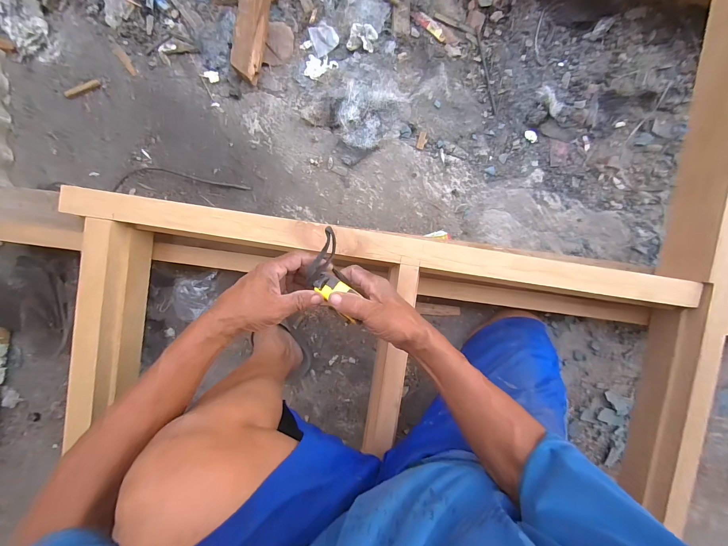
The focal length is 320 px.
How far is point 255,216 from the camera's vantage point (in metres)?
0.521

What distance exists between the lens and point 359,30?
674mm

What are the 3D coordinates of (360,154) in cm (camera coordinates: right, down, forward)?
(-0.8, -25.5, 68.2)

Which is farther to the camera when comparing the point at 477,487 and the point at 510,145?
the point at 510,145

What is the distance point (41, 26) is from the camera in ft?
2.215

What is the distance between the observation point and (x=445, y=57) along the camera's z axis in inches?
27.70

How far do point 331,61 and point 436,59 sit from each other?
0.232 m

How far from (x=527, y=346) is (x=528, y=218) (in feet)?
0.972

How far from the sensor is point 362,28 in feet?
2.210

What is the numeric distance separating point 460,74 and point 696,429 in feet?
2.650

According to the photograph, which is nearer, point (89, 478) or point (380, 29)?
point (89, 478)

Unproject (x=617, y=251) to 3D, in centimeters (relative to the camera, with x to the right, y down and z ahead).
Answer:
(56.3, -4.8, 70.4)

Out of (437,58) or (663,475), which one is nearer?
(663,475)

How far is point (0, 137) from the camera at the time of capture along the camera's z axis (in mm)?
676

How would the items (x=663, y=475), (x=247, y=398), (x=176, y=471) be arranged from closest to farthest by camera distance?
(x=176, y=471) → (x=247, y=398) → (x=663, y=475)

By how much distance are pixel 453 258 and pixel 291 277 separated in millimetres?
271

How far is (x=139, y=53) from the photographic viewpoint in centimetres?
68.1

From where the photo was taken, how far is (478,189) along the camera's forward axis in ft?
2.327

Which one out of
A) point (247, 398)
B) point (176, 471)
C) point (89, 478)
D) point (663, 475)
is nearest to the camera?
point (176, 471)

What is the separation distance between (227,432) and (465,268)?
426 mm

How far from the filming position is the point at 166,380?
0.335 meters

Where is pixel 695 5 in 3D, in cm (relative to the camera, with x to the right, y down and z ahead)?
(69.9, -56.4, 66.9)

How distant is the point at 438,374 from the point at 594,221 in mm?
563
